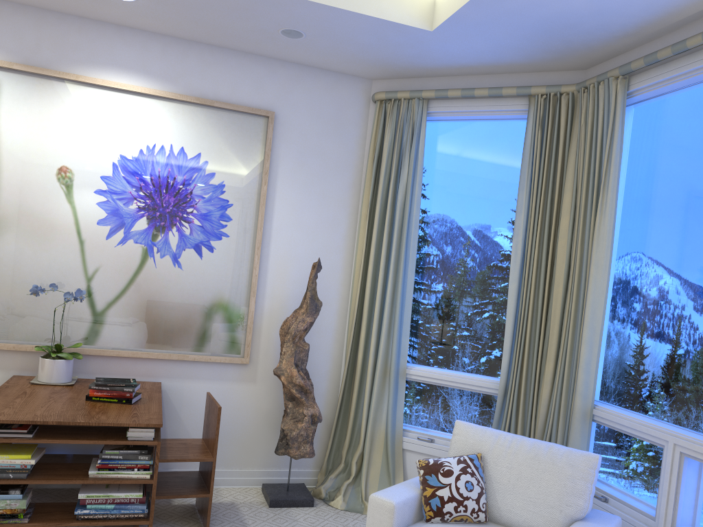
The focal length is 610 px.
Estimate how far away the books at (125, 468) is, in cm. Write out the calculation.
Endpoints: (90, 466), (152, 473)
Physical size ≈ 26.9 cm
Apparent size = √((152 − 90)² + (473 − 466)²) = 62 px
Distance from the camera = focal length × physical size ÷ apparent size = 610 × 26.9 ÷ 62 = 264.7 cm
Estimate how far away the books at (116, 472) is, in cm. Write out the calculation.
Endpoints: (88, 469), (152, 473)
Physical size ≈ 27.4 cm
Apparent size = √((152 − 88)² + (473 − 469)²) = 64 px
Distance from the camera = focal length × physical size ÷ apparent size = 610 × 27.4 ÷ 64 = 261.2 cm
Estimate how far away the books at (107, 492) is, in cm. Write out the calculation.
Endpoints: (79, 491), (143, 491)
Physical size ≈ 27.6 cm
Apparent size = 143 − 79 = 64 px
Distance from the camera = focal length × physical size ÷ apparent size = 610 × 27.6 ÷ 64 = 263.1 cm
